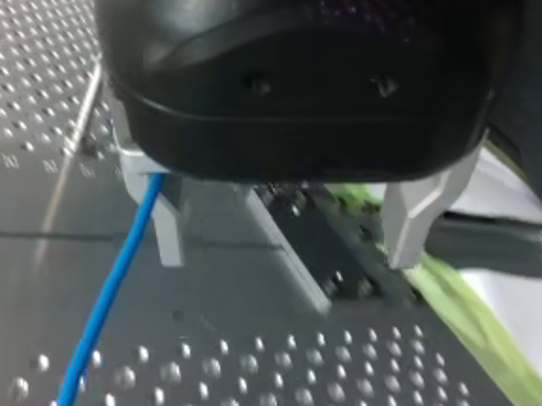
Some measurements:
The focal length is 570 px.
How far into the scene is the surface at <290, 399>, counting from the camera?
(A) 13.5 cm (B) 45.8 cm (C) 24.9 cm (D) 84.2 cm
C
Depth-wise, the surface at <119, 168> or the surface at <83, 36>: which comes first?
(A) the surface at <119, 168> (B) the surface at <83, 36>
A
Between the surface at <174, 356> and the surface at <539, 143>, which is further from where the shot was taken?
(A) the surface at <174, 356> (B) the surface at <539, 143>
B
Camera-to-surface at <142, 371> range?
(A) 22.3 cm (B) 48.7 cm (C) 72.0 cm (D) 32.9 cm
A
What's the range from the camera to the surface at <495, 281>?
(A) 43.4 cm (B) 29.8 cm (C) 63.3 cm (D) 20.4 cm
A
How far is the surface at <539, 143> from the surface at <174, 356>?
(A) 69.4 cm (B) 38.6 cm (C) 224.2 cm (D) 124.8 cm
A
